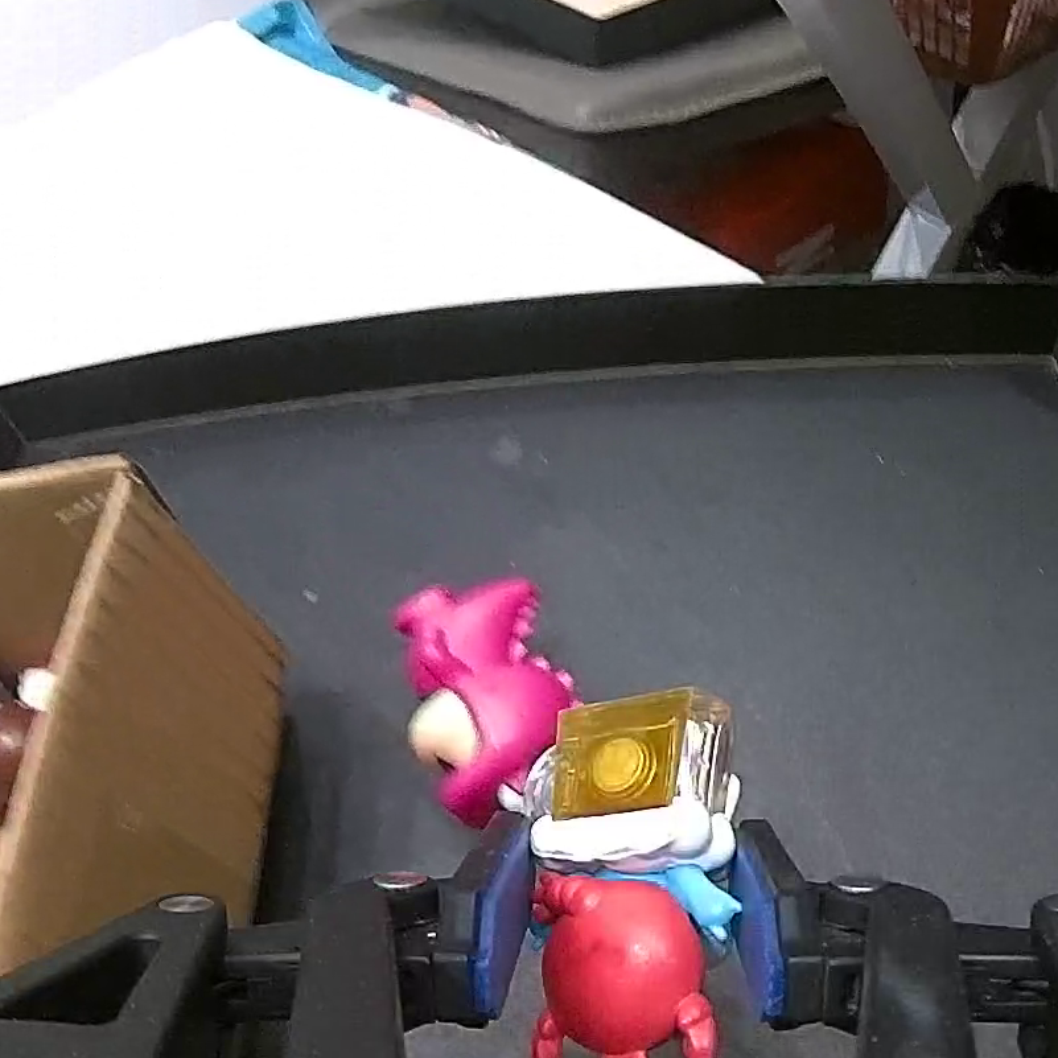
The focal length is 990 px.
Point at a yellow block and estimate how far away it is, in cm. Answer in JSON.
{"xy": [639, 761], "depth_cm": 13.0}
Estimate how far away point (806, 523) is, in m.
0.27
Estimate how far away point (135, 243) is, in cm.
42.0
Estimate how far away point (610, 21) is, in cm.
47.6
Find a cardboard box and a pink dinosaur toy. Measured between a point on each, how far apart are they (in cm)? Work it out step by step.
Cardboard box: pixel (157, 708), depth ≈ 17.8 cm
Pink dinosaur toy: pixel (474, 695), depth ≈ 21.7 cm
Difference across the image ≈ 5.9 cm
Depth difference = 21.7 − 17.8 = 3.9 cm
Total distance = √(difference across the image² + depth difference²) = √(5.9² + 3.9²) = 7.1 cm
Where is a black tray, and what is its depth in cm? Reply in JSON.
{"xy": [871, 576], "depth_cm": 25.9}
